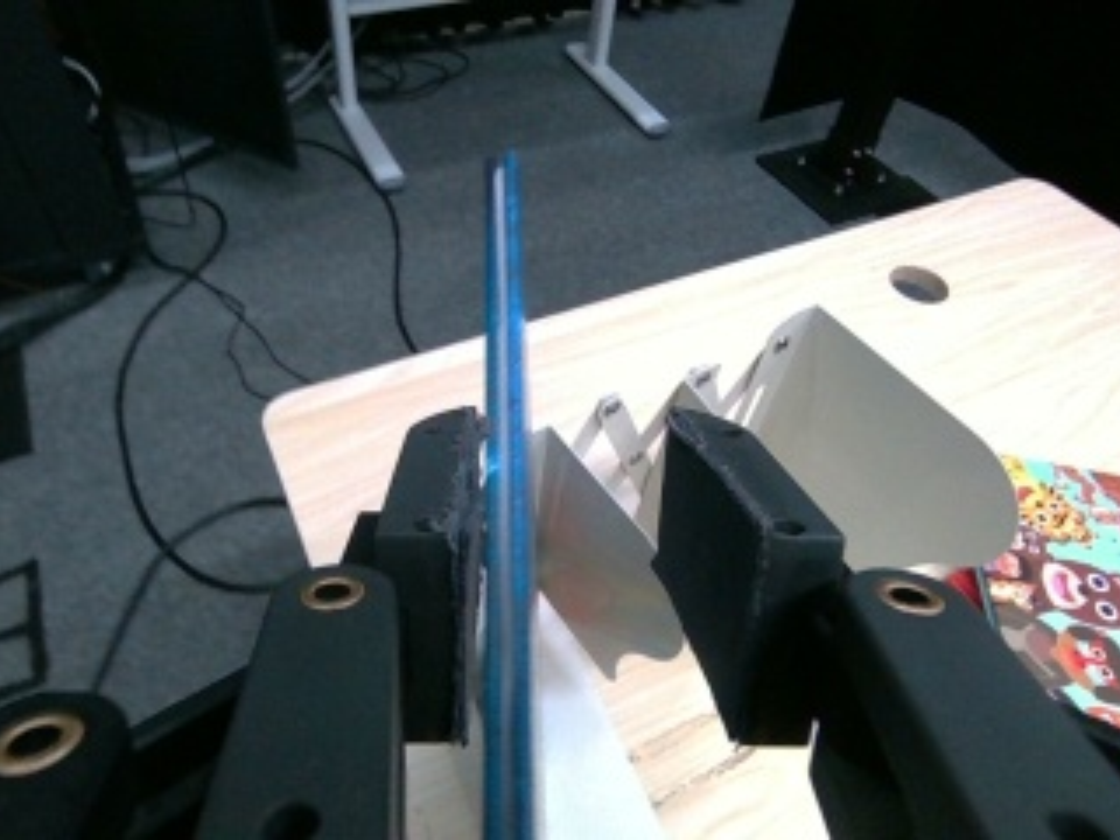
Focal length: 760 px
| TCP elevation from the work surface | 12.6 inches |
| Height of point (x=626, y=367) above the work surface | 0.0 inches |
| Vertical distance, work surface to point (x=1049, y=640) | 1.3 inches |
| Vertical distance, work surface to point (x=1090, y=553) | 1.3 inches |
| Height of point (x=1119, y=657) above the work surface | 1.3 inches |
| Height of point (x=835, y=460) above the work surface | 4.0 inches |
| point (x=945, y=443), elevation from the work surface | 6.2 inches |
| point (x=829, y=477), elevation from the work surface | 3.5 inches |
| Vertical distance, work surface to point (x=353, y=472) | 0.0 inches |
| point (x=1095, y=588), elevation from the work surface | 1.3 inches |
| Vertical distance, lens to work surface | 16.2 inches |
